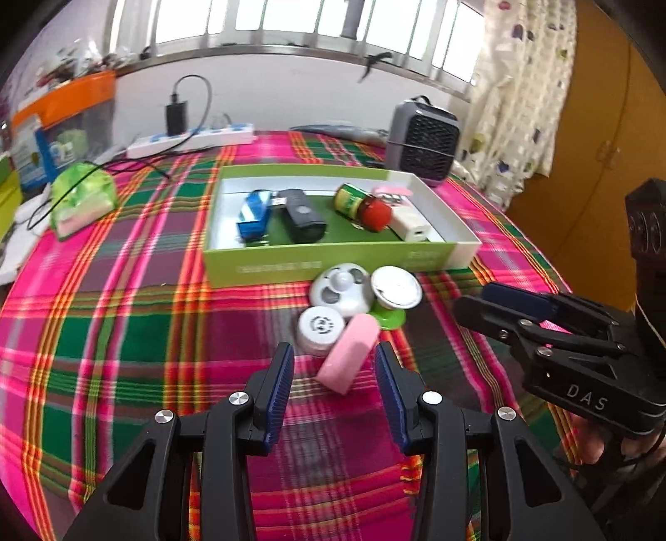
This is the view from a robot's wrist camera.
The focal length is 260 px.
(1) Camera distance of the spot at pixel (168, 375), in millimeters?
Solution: 122 millimeters
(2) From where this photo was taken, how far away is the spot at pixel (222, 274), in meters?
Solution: 0.16 meters
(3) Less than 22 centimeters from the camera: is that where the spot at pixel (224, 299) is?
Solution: yes
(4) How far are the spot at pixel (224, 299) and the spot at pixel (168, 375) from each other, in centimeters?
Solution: 7 centimeters
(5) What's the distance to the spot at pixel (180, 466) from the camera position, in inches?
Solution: 2 inches
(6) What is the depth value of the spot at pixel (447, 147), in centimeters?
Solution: 32 centimeters
